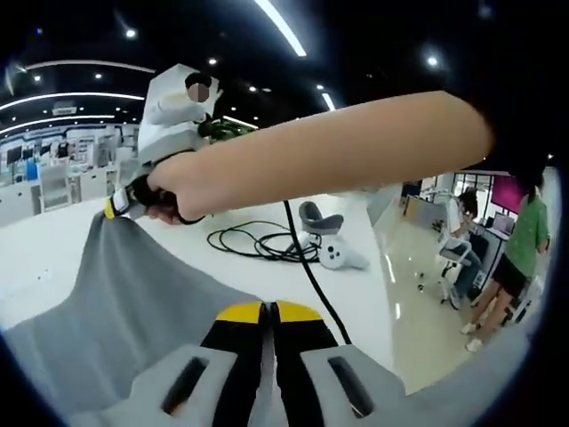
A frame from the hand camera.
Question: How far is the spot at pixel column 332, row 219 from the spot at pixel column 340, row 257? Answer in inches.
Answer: My estimate is 7 in.

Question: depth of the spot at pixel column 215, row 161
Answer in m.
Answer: The camera is 0.12 m from the spot at pixel column 215, row 161.

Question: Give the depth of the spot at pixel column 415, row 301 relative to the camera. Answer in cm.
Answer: 143 cm, roughly.

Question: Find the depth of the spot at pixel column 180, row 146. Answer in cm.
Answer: The camera is 15 cm from the spot at pixel column 180, row 146.

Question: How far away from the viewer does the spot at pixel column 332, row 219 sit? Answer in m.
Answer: Approximately 0.58 m.

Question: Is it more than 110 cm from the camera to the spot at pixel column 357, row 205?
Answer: Yes.

